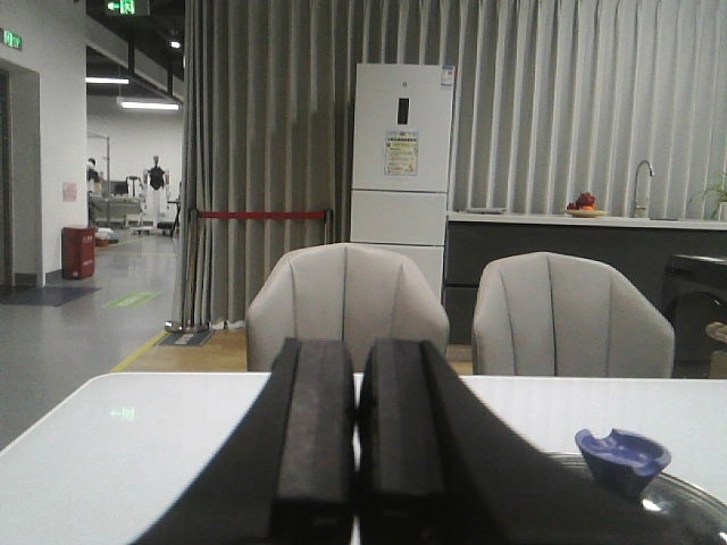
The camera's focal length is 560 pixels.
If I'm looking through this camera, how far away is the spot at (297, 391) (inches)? About 3.8 in.
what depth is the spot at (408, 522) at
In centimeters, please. About 7.9 cm.
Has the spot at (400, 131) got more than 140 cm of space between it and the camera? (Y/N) Y.
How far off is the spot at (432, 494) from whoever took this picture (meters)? About 0.080 m.
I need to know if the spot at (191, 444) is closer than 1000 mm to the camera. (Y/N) Y.
